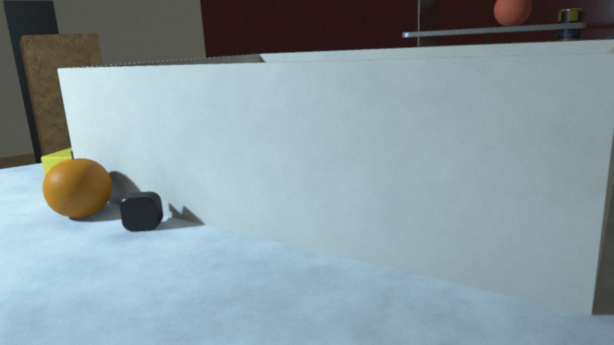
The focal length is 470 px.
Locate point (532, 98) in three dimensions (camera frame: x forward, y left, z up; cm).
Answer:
(30.4, -14.5, 4.7)

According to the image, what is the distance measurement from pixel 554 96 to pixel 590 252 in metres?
0.104

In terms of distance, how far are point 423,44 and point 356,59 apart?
1345 millimetres

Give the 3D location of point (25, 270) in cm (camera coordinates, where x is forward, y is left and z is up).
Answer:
(42.9, 25.5, -8.8)

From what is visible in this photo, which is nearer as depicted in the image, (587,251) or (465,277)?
(587,251)

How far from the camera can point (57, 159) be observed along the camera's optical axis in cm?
71.3

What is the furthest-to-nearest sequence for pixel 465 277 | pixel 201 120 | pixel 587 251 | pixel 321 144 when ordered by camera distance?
pixel 201 120 > pixel 321 144 > pixel 465 277 > pixel 587 251

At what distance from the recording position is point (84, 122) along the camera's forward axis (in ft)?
1.960

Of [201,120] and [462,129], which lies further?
[201,120]

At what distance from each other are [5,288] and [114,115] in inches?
9.13

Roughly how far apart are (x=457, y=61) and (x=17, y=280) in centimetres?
40.1

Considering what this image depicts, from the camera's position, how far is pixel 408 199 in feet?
1.217

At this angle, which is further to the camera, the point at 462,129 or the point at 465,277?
the point at 465,277

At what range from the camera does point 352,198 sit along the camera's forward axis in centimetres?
40.0

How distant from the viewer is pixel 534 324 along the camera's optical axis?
0.310m

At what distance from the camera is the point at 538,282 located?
331 mm

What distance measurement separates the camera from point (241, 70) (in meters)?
0.434

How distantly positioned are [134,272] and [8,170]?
54.8 centimetres

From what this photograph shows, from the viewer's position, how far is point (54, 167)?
1.771 ft

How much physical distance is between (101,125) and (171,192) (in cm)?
13.3

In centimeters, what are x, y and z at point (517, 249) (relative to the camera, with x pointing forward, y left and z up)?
(33.3, -14.8, -5.4)

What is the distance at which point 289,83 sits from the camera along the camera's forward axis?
0.407 metres

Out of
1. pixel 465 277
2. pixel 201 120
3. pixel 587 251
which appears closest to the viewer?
pixel 587 251
